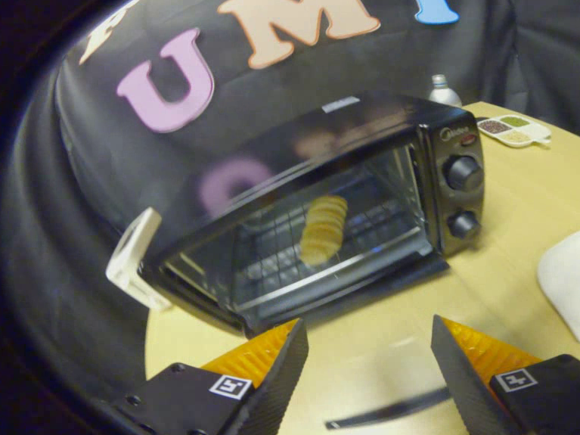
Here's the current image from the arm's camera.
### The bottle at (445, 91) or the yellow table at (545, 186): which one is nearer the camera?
The yellow table

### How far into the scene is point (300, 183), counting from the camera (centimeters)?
Around 17.4 centimeters

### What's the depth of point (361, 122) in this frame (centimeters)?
Around 21.2 centimeters

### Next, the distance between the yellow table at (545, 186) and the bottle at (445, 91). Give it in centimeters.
Around 27.0 centimeters

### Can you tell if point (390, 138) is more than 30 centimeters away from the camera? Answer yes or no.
No

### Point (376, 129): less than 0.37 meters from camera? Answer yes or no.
Yes

